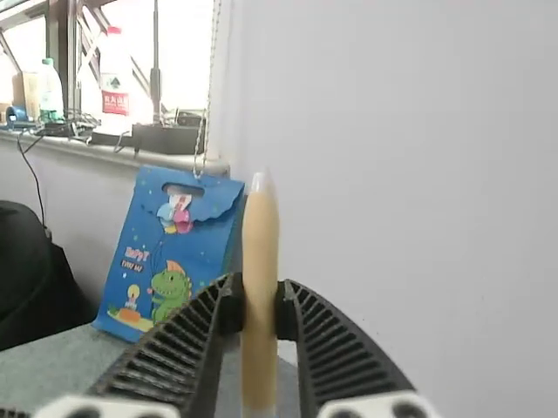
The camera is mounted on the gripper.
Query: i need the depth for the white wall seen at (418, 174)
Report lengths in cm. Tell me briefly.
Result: Measured from the camera, the white wall seen at (418, 174) is 43.1 cm away.
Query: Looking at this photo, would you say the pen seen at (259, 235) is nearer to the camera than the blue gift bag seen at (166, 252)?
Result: Yep.
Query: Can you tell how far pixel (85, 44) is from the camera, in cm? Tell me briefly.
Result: The distance from the camera to pixel (85, 44) is 123.8 cm.
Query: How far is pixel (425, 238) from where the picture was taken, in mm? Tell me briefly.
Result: Pixel (425, 238) is at a depth of 431 mm.
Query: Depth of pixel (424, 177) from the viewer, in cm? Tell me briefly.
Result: The camera is separated from pixel (424, 177) by 42.8 cm.
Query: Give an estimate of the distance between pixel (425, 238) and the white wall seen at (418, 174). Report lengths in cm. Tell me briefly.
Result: The distance of pixel (425, 238) from the white wall seen at (418, 174) is about 7.0 cm.
